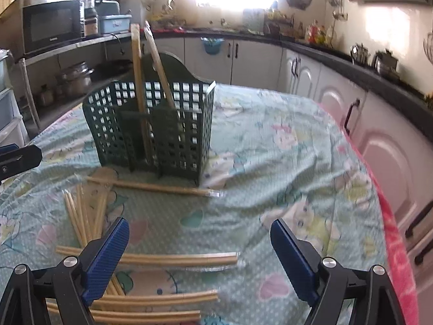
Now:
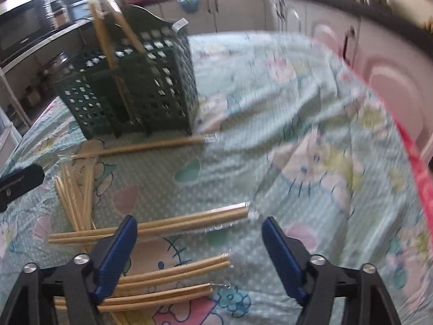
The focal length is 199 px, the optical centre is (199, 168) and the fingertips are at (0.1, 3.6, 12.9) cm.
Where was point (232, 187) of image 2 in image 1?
[227, 238]
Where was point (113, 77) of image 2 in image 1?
[141, 119]
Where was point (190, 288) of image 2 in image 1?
[182, 312]
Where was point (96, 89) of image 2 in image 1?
[123, 125]
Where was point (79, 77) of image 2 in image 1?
[108, 108]
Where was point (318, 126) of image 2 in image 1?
[308, 195]
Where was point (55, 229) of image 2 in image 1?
[60, 241]
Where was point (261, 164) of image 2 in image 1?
[253, 223]
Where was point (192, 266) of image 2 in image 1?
[186, 296]
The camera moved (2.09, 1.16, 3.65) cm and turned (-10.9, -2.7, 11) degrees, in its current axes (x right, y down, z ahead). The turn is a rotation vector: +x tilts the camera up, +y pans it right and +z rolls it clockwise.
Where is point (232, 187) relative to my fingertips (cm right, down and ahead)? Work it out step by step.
Match in image 1: (227, 238)
Lens distortion: too large to triangulate
Estimated depth: about 17.9 cm
Right of the camera = (x - centre x) * depth / focal length = (232 - 199) * 17.9 / 199 = 3.0 cm
Down from the camera = (y - centre y) * depth / focal length = (187 - 168) * 17.9 / 199 = 1.7 cm
Offset = (right, down, depth) - fingertips = (3.0, 1.7, 17.9) - (0.1, 3.6, 12.9) = (2.9, -1.9, 5.0) cm
If I closed now, would that point be between the fingertips? no
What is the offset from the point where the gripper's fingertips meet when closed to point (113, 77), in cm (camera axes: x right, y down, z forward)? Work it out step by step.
Match in image 1: (141, 119)
Lens distortion: too large to triangulate
Estimated depth: about 18.5 cm
Right of the camera: about -9.4 cm
Down from the camera: about -9.9 cm
Offset = (right, down, depth) - fingertips = (-9.4, -9.9, 18.5) - (0.1, 3.6, 12.9) = (-9.5, -13.5, 5.6) cm
If I closed now, would that point be between the fingertips? no
